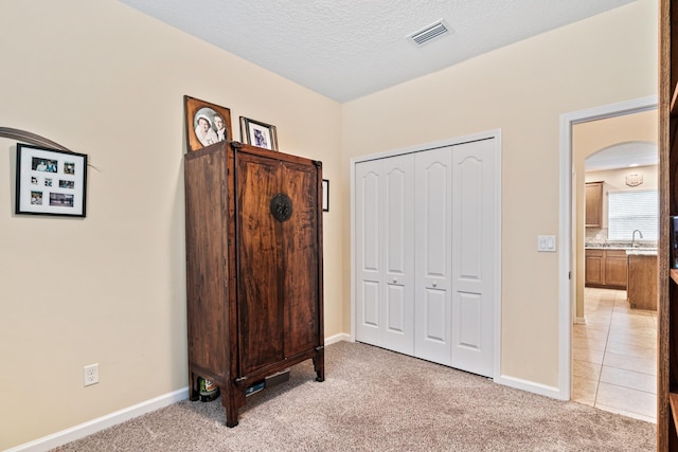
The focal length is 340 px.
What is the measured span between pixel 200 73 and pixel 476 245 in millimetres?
2556

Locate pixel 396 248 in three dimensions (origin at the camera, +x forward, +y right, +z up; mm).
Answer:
(3336, 568, -219)

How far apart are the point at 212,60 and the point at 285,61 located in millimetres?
597

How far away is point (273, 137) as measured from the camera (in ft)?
10.1

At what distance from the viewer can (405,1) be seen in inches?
83.8

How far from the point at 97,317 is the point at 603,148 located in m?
5.44

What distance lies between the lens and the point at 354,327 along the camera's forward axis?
3.68 metres

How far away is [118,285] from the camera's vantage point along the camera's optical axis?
214 centimetres

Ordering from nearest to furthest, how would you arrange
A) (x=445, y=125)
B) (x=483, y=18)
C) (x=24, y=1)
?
(x=24, y=1) < (x=483, y=18) < (x=445, y=125)

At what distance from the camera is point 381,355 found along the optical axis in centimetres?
328

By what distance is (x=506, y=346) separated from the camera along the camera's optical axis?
265 centimetres

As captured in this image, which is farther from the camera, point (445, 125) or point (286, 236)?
point (445, 125)

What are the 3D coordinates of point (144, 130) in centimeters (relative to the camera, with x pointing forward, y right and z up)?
(227, -130, 64)

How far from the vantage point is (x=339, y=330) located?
375 centimetres

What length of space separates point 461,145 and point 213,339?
8.04ft

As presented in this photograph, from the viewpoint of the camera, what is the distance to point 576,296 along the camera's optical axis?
4418mm

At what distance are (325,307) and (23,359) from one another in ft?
7.75

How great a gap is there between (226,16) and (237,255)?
161cm

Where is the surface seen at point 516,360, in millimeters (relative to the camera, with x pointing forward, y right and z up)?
(2598, 1359, -1030)

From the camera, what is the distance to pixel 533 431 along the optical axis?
203 cm

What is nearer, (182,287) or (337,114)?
(182,287)

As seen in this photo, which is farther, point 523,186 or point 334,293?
point 334,293

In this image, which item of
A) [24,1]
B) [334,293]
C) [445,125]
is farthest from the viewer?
[334,293]
